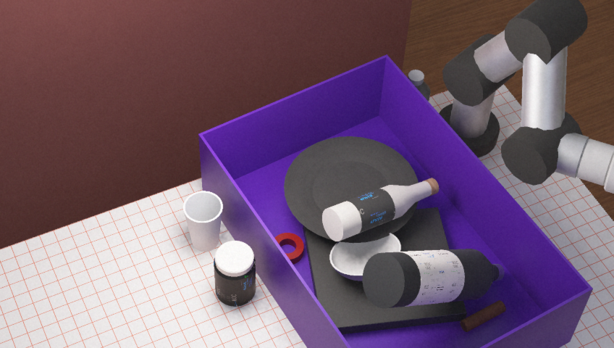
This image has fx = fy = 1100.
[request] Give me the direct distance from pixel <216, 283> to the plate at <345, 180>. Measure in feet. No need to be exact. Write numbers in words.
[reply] one foot
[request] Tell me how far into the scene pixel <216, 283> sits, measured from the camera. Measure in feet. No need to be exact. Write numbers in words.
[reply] six feet
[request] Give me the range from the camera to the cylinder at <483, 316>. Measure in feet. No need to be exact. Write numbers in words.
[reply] six feet
